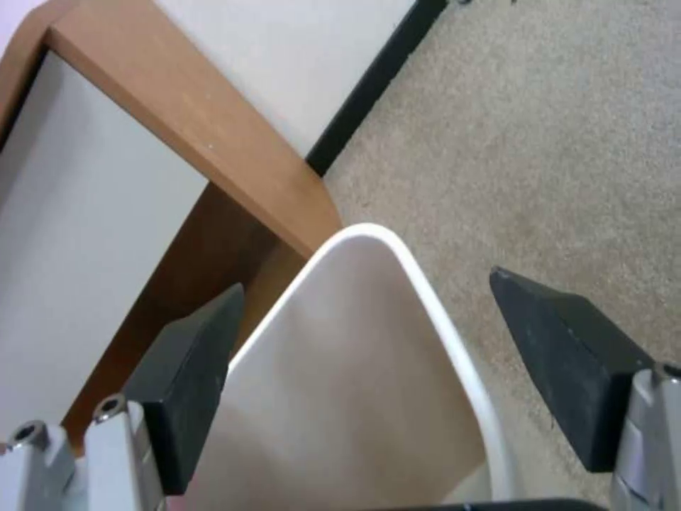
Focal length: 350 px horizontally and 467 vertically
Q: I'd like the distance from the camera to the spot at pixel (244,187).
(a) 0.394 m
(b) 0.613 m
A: a
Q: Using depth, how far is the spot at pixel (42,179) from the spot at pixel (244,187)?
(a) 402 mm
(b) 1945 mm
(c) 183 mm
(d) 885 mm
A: c
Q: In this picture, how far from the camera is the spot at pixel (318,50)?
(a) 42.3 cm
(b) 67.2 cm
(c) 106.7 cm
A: b
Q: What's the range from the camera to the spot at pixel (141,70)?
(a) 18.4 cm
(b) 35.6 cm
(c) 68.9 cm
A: b
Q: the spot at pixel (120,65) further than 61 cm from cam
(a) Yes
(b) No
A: b
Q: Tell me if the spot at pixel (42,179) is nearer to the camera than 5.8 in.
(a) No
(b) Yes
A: a
